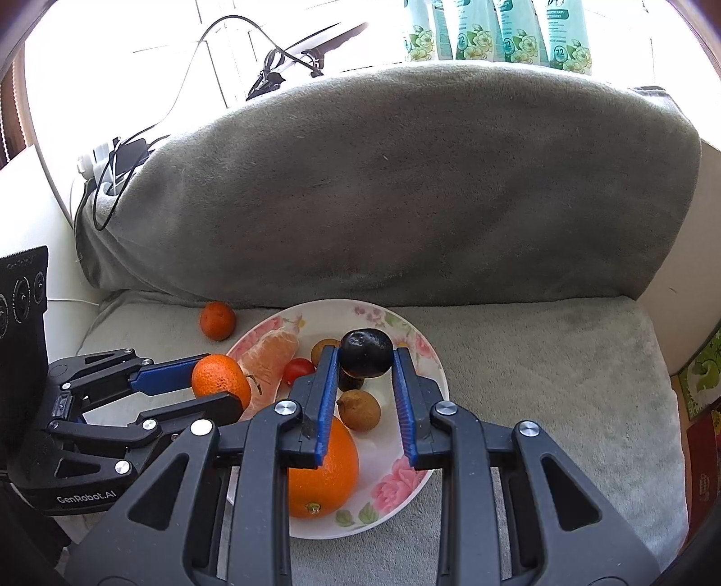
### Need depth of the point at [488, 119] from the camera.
Roughly 13 cm.

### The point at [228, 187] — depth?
Somewhere near 18 cm.

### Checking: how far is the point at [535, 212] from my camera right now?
I'd say 16 cm.

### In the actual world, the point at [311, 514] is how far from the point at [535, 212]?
Approximately 22 cm.

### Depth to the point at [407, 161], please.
It's about 16 cm away.

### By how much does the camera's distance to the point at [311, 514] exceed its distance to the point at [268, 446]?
Just about 4 cm.

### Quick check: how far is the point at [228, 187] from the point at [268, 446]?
I'd say 18 cm.

